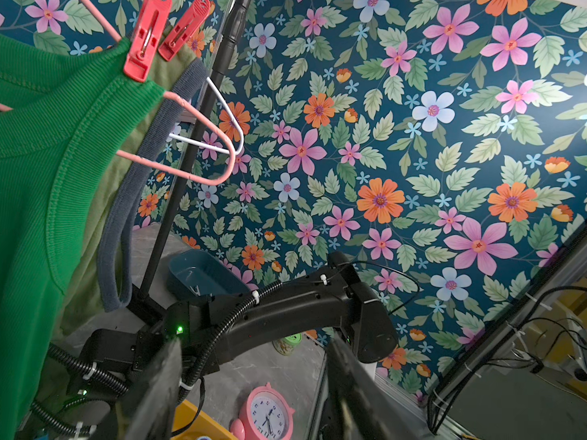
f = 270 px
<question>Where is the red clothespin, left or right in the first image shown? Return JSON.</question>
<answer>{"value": "left"}</answer>
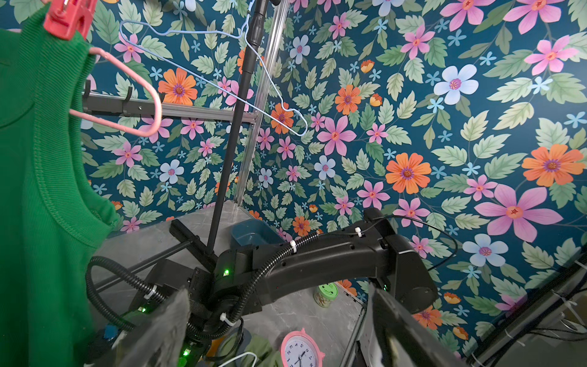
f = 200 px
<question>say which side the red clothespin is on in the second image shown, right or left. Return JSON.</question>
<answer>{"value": "left"}</answer>
